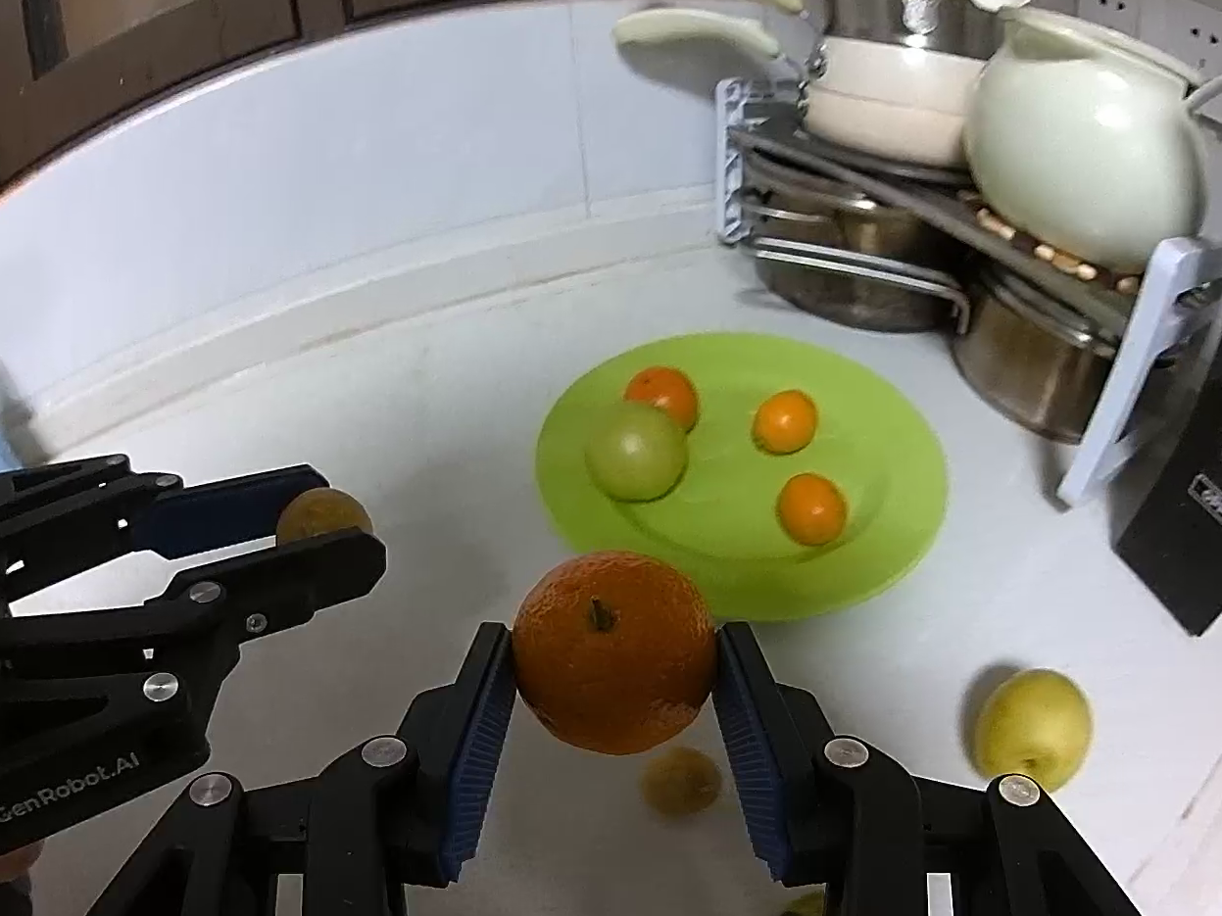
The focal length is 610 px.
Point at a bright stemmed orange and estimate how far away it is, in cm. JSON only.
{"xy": [615, 651], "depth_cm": 9.8}
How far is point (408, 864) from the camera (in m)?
0.062
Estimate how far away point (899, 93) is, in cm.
31.5
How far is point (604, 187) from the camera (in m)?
0.498
